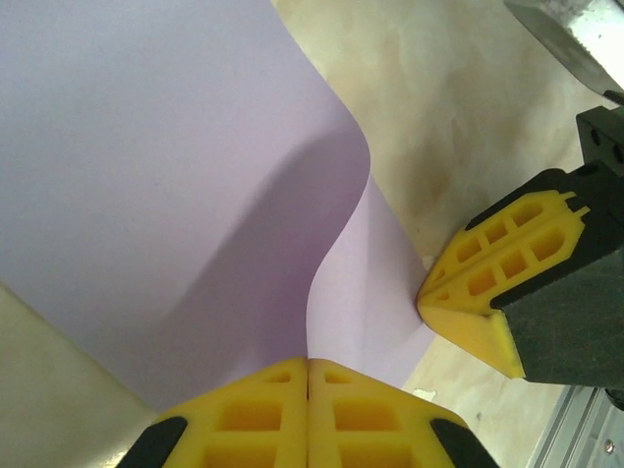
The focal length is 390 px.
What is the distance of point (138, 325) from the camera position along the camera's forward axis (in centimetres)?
9.5

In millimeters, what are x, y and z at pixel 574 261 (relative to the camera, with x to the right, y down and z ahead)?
(72, 7, 106)

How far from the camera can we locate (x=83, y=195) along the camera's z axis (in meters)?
0.088

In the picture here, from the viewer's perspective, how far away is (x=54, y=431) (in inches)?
3.37

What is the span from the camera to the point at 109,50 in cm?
9.0

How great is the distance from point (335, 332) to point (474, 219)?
7.4cm

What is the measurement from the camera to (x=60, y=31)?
0.276 ft

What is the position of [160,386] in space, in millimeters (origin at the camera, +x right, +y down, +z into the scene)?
(-39, 40, 99)

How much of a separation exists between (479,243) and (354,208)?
53 millimetres

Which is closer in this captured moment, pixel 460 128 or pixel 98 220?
pixel 98 220

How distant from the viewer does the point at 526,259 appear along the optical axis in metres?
0.121

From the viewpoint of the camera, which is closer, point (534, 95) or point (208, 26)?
point (208, 26)

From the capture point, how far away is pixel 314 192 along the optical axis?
0.125 meters

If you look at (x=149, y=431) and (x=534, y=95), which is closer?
(x=149, y=431)

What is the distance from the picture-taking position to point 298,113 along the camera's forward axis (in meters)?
0.120

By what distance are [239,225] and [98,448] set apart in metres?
0.065

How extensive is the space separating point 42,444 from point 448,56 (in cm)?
18.5

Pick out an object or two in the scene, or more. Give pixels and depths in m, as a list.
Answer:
- tabletop (459, 116): 0.166 m
